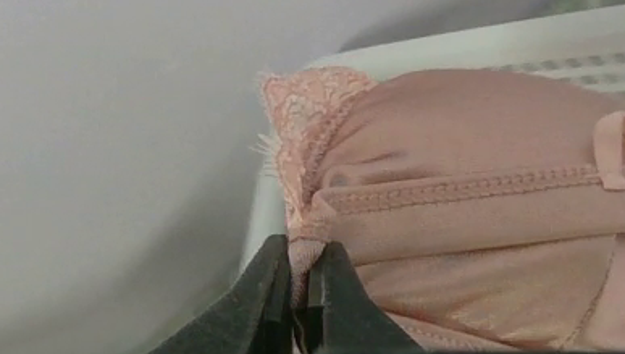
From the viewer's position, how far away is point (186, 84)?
419 mm

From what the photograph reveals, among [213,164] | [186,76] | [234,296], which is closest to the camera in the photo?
[234,296]

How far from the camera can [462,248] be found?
0.15 m

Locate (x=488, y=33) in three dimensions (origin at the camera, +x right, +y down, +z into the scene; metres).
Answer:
(0.078, -0.063, 0.306)

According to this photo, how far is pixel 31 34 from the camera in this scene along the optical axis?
0.36 meters

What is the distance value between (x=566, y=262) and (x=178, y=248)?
45.9 cm

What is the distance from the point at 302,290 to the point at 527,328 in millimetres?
58

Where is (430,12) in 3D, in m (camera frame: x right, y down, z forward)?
(0.070, -0.098, 0.413)

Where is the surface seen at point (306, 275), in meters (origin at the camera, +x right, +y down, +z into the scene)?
(-0.001, 0.017, 0.123)

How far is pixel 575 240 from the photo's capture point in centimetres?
14.9

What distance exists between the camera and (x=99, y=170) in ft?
1.53

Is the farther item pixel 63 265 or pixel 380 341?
pixel 63 265

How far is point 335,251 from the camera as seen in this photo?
0.444 feet

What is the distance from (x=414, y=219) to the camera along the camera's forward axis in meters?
0.15

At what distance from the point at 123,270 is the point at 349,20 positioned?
30.3 centimetres

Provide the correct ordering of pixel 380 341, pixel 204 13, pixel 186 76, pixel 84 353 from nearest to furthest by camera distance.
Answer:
pixel 380 341, pixel 204 13, pixel 186 76, pixel 84 353

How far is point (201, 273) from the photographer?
0.62m

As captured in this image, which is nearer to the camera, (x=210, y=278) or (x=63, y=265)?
(x=63, y=265)

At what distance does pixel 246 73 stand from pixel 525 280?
11.83 inches

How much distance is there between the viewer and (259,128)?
18.57 inches

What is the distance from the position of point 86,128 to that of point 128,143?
3.0 centimetres

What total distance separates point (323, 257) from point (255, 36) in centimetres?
28.7

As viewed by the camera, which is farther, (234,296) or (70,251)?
(70,251)
